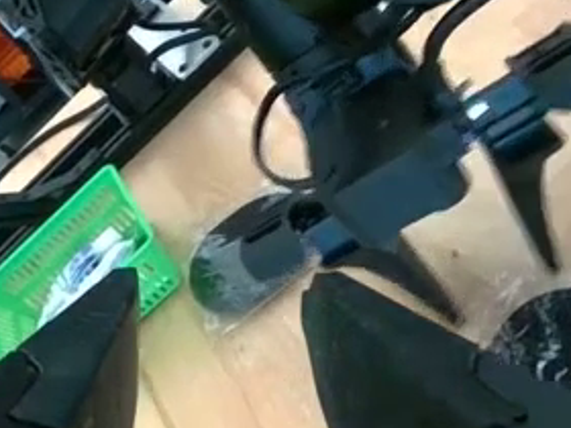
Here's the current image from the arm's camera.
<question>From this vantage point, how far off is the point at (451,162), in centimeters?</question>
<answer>25 centimeters</answer>
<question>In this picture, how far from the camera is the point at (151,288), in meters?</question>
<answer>0.45 meters</answer>
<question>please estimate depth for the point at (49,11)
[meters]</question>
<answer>0.46 meters</answer>
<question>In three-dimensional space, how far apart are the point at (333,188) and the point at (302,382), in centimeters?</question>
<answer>16 centimeters</answer>
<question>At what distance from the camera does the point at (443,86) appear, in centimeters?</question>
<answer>29 centimeters</answer>
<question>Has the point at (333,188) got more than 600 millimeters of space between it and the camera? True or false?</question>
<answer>false</answer>
